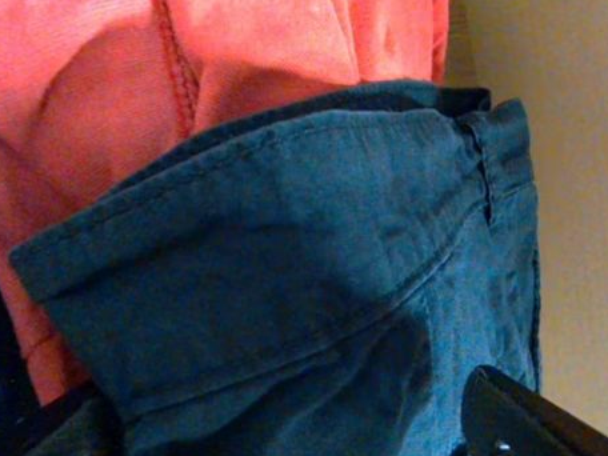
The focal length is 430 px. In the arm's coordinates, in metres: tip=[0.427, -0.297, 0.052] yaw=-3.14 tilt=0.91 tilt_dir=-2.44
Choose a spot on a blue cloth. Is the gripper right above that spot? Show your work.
Blue cloth: pixel (283, 291)
Where the gripper would land: (300, 386)
Offset right in the image ≈ -0.008 m
Offset up in the image ≈ 0.021 m
Image right, in the arm's axes = (cos(yaw), sin(yaw)) = (cos(-3.14), sin(-3.14)) = (-1.000, -0.002)
Image up, in the arm's axes = (-sin(yaw), cos(yaw)) = (0.002, -1.000)
Move = offset right × image right + offset up × image up = -0.008 × (-1.000, -0.002) + 0.021 × (0.002, -1.000) = (0.008, -0.021) m
Goal = tip + move = (0.427, -0.297) + (0.008, -0.021) = (0.435, -0.318) m
Distance to move = √(0.008² + (-0.021)²) = 0.022 m
Lined up (within 0.02 m)? 0.022 ≥ 0.02, so no
